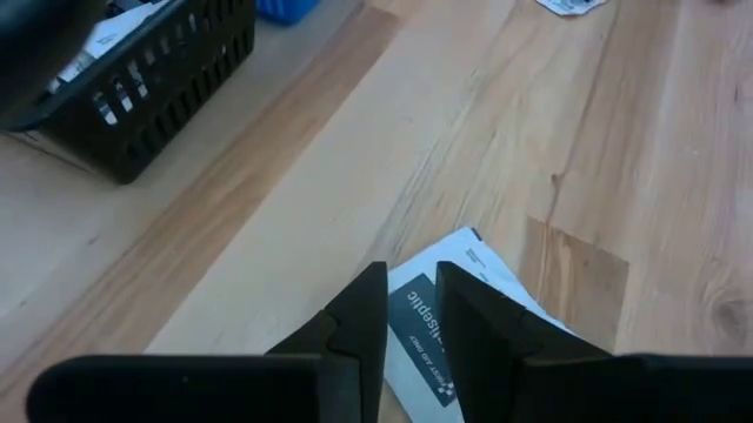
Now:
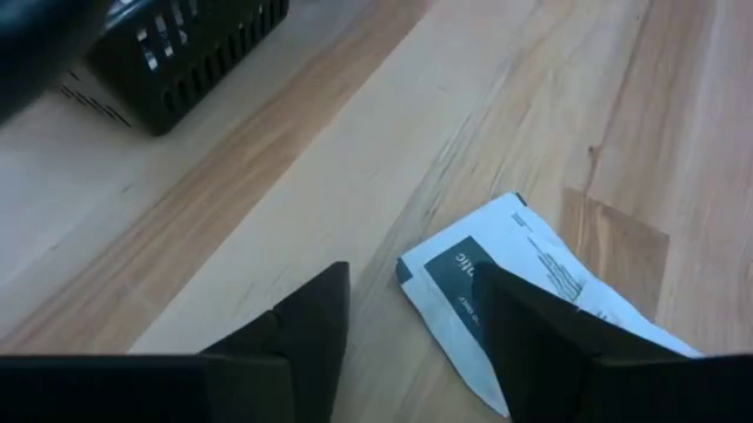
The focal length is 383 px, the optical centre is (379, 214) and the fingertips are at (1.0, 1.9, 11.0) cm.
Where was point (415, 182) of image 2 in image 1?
[383, 217]
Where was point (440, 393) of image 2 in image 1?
out of view
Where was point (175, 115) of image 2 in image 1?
[141, 162]
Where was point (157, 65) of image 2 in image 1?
[116, 121]
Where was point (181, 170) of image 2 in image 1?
[151, 217]
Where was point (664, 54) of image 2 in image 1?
[627, 73]
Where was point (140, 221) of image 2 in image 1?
[108, 273]
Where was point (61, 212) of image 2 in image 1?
[28, 267]
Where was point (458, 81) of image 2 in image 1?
[424, 110]
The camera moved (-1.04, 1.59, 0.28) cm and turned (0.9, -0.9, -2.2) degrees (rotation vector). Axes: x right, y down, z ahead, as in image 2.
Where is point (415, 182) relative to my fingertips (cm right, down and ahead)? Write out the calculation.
In image 1: (383, 217)
Lens distortion: small
Without the rotation = (383, 217) rotated by (-0.9, 0.9, 2.2) degrees = (389, 223)
Shift in y = 223 - 182 = 41 px
Pixels from centre = 223 - 214 = 9 px
Depth = (focal length * move down - pixels from centre * move ahead) / shift = (383 * 1.59 - 9 * 0.28) / 41 = (608.97 - 2.52) / 41 = 606.45 / 41 = 14.8 cm
Right of the camera = (x - centre x) * depth / focal length = (415 - 379) * 14.8 / 383 = 1.4 cm
Down from the camera = (y - centre y) * depth / focal length = (182 - 214) * 14.8 / 383 = -1.2 cm
Offset = (right, down, depth) - fingertips = (1.4, -1.2, 14.8) - (1.0, 1.9, 11.0) = (0.4, -3.1, 3.8) cm
Is that point where the fingertips would close? no
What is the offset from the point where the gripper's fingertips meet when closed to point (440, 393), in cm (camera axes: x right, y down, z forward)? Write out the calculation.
In image 1: out of view, so can't triangulate
Estimated depth ~ 10.6 cm
Right of the camera = (x - centre x) * depth / focal length = (440 - 379) * 10.6 / 383 = 1.7 cm
Down from the camera = (y - centre y) * depth / focal length = (393 - 214) * 10.6 / 383 = 5.0 cm
Offset = (right, down, depth) - fingertips = (1.7, 5.0, 10.6) - (1.0, 1.9, 11.0) = (0.7, 3.1, -0.4) cm
Is that point where the fingertips would close? no
